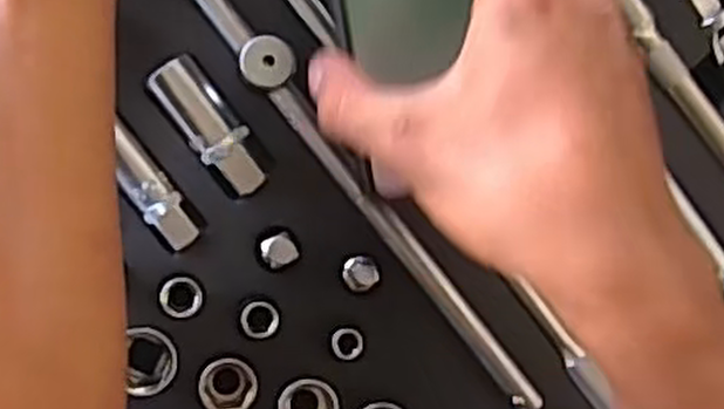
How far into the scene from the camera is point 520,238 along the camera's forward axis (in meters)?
0.288

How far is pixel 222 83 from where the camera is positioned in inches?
15.60

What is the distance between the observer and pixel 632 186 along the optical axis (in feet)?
0.930

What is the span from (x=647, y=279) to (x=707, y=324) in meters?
0.025

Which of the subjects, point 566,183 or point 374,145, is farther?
point 374,145

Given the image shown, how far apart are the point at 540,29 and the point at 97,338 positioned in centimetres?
17.8

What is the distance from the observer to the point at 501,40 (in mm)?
297

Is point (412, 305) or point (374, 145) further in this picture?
point (412, 305)

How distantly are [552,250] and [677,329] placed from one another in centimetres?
4.3

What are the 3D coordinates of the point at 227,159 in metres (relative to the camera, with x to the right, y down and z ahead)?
(-0.057, -0.019, 0.392)

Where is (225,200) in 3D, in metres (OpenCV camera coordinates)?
(-0.059, -0.002, 0.395)

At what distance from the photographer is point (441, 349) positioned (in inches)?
15.97

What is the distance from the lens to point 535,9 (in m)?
0.297

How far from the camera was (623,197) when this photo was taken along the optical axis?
281 millimetres

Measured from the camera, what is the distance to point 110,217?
0.322m

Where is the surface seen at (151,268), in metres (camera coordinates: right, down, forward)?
(-0.088, 0.027, 0.384)

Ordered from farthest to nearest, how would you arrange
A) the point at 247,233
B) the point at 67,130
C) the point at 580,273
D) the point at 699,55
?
the point at 699,55 → the point at 247,233 → the point at 67,130 → the point at 580,273

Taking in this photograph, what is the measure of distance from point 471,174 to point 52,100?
0.467 feet

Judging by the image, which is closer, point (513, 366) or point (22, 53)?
point (22, 53)

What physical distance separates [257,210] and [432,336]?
0.095m

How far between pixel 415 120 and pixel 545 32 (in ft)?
0.167

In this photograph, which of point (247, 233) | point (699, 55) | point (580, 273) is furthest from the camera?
point (699, 55)

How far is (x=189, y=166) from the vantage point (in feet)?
1.286
